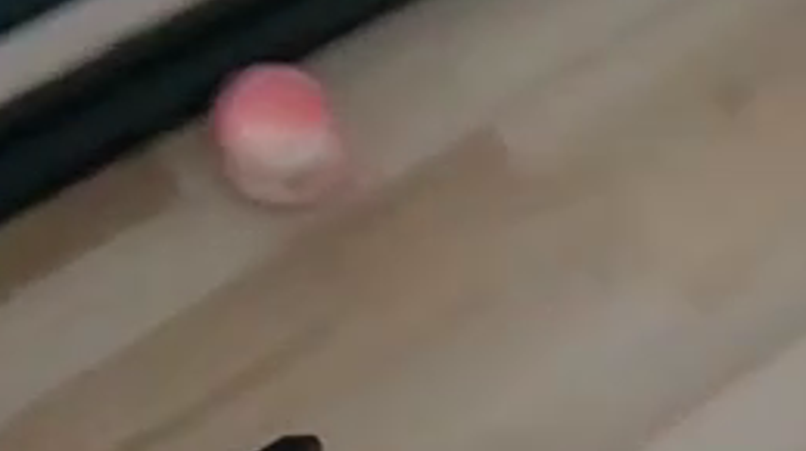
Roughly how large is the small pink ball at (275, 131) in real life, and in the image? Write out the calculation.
Actual span ≈ 3.3 cm
Endpoints: (254, 66), (299, 202)
Apparent span = √((299 - 254)² + (202 - 66)²) = 143 px
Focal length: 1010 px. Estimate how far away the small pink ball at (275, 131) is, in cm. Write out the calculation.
Distance from the camera = focal length · actual span / apparent span = 1010 · 3.3 / 143 = 23.3 cm
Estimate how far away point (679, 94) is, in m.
0.274
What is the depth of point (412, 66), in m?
0.264
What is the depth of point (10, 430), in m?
0.241
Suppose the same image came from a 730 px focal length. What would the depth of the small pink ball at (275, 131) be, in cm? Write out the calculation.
Distance from the camera = focal length · actual span / apparent span = 730 · 3.3 / 143 = 16.8 cm
